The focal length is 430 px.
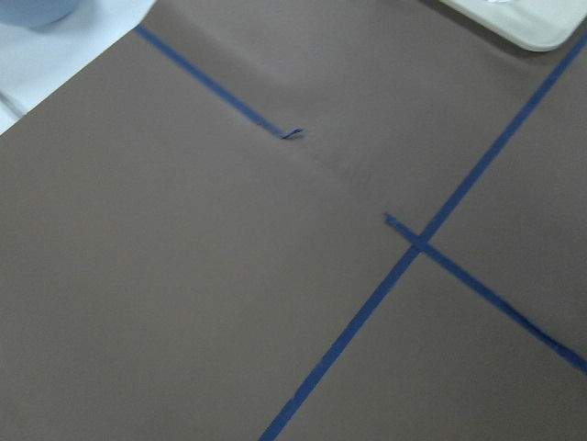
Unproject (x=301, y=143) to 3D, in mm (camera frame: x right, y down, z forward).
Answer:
(7, -78, 420)

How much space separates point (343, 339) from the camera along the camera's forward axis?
1.159 feet

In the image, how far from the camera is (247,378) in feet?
1.134

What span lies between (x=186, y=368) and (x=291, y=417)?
9.3cm

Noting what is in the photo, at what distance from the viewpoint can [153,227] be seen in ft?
1.292

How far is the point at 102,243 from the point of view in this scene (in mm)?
390

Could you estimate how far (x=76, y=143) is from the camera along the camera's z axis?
42.9cm

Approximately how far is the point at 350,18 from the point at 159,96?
0.227 m

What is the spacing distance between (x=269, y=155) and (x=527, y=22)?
318 mm

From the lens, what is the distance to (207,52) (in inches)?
18.25

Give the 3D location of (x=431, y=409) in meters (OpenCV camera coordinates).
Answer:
(0.107, 0.145, 0.332)

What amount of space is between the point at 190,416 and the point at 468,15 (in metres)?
0.487

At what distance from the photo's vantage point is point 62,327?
1.195 ft

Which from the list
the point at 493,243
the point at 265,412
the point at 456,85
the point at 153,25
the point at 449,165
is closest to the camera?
the point at 265,412

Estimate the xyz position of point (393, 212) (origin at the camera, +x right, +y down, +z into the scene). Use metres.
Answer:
(0.091, -0.010, 0.391)

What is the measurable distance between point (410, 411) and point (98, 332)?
264 mm

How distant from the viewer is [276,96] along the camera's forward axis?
1.445 feet

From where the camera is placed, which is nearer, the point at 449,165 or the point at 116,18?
the point at 449,165

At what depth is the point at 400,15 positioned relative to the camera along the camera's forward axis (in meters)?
0.473

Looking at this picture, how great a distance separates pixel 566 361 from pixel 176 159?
1.260ft

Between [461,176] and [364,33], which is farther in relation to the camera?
[364,33]

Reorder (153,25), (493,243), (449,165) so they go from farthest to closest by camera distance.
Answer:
(153,25) → (449,165) → (493,243)
